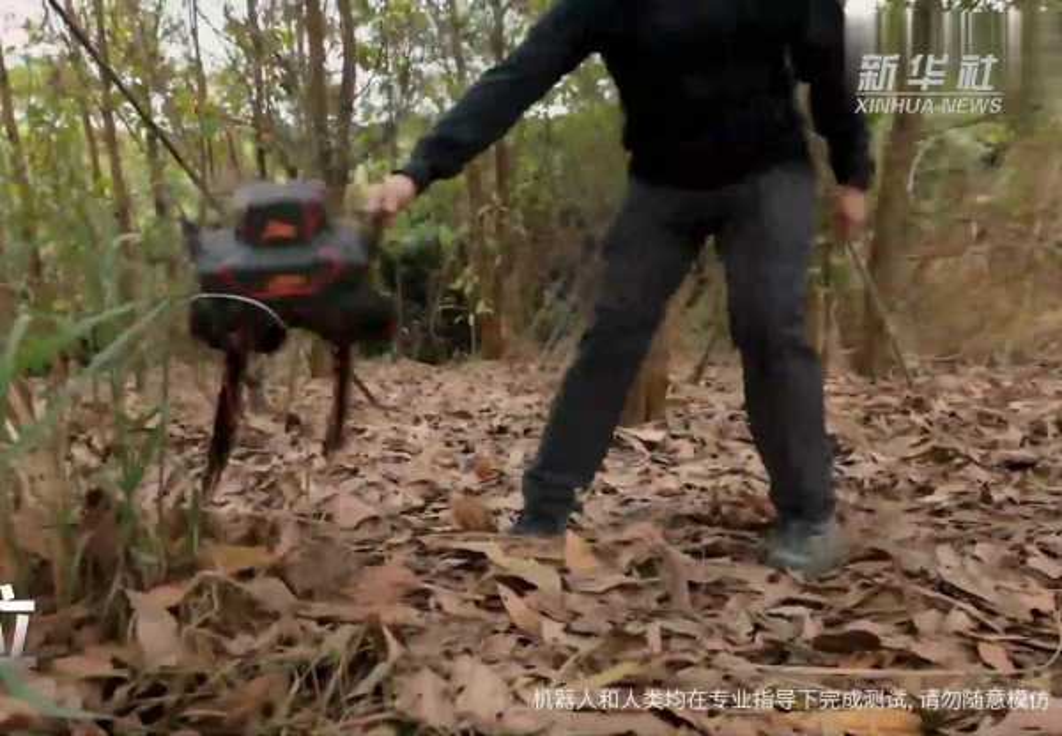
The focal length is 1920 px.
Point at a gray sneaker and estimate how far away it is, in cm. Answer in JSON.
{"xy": [808, 547], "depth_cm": 425.9}
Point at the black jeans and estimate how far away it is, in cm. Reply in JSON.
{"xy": [754, 321], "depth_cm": 425.3}
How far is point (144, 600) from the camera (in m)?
3.456
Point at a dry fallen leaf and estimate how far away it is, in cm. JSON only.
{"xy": [156, 634], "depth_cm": 340.3}
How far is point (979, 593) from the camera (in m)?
4.033
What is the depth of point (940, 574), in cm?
414.4
